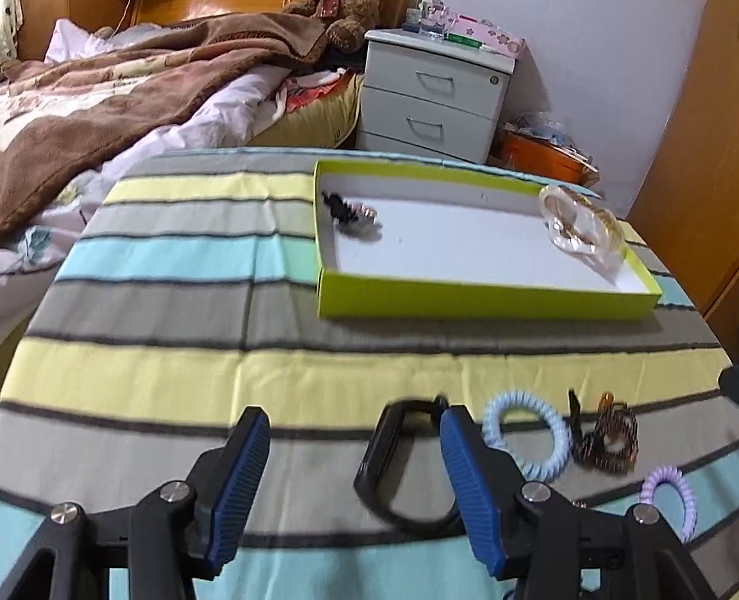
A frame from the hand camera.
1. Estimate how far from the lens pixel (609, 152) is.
~1229 millimetres
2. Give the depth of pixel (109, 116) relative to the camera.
~588 millimetres
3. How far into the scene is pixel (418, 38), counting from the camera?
~926 millimetres
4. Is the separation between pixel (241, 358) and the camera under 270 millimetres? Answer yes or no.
Yes
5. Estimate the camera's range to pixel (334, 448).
~174 millimetres
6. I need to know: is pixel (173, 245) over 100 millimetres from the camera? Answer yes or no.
Yes
